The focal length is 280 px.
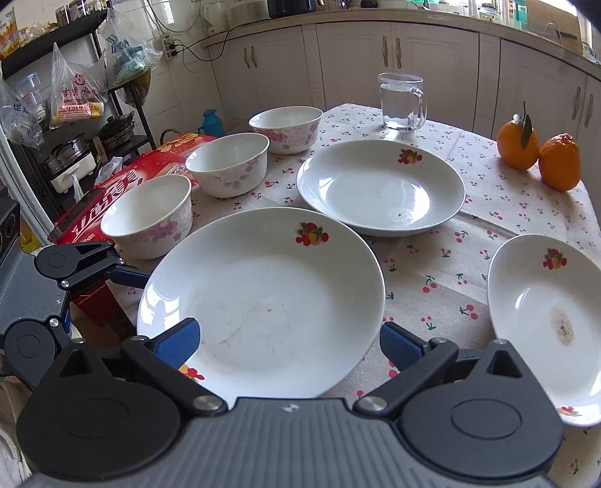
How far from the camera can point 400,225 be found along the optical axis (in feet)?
0.852

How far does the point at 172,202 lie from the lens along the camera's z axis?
30.1 cm

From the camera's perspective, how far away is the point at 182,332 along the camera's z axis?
112mm

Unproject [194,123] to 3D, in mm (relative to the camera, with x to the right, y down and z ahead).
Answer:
(-639, -881, 1607)

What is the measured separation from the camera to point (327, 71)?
1.123 metres

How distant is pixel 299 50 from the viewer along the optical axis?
3.658ft

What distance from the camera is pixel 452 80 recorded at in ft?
2.630

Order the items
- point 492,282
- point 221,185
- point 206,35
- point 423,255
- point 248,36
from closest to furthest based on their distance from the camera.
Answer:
1. point 492,282
2. point 423,255
3. point 221,185
4. point 248,36
5. point 206,35

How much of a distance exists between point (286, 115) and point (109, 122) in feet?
4.076

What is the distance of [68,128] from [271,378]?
158.5 centimetres

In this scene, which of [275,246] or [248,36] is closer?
[275,246]

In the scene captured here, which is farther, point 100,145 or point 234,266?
point 100,145

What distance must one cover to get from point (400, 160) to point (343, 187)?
0.088 meters

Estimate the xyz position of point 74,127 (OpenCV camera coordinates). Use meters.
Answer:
(-1.130, -0.681, 1.004)

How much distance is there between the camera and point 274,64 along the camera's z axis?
4.136ft

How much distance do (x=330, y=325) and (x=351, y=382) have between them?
0.142 feet

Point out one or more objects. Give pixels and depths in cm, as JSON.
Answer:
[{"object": "cherry-print tablecloth", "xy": [431, 262], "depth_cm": 22.5}, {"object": "mug", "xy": [402, 101], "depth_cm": 38.3}]

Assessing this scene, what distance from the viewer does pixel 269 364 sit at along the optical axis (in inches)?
7.12
